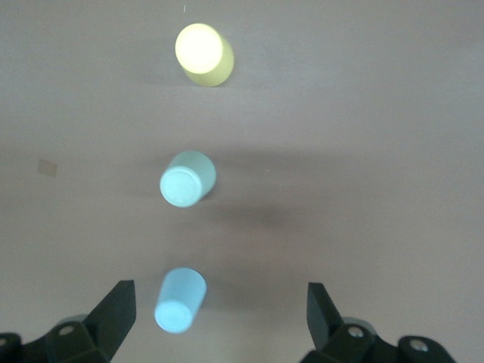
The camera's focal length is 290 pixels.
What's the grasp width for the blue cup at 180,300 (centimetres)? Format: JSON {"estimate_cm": 6.8}
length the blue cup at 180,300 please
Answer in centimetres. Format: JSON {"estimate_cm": 10.3}
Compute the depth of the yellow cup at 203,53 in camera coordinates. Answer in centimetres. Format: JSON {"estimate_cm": 34.5}
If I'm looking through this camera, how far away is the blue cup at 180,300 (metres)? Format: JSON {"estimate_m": 0.438}
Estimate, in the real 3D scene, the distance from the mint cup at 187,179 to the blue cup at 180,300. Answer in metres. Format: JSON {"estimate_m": 0.191}
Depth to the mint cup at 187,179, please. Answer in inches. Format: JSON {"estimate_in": 15.0}
